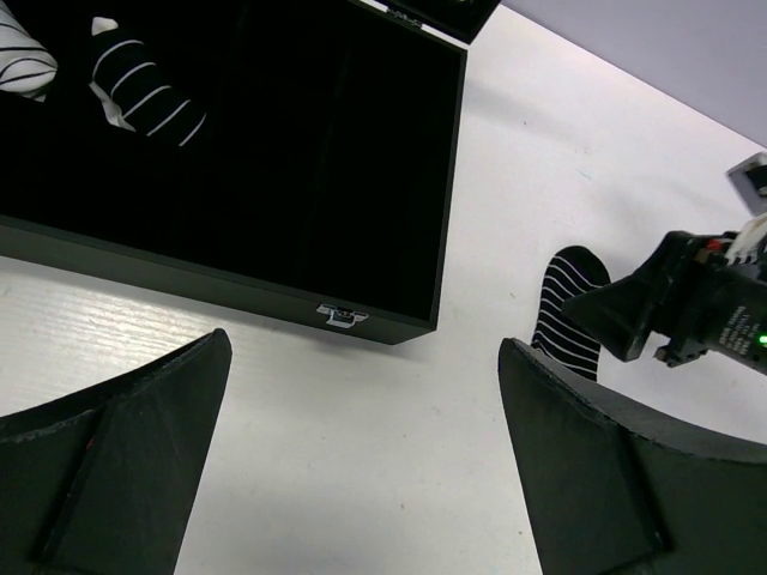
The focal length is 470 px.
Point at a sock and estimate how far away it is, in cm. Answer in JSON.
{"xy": [139, 101], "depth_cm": 30.2}
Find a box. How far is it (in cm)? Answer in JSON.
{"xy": [305, 216], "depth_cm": 35.8}
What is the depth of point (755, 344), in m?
0.301
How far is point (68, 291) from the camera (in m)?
0.303
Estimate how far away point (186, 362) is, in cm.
11.7
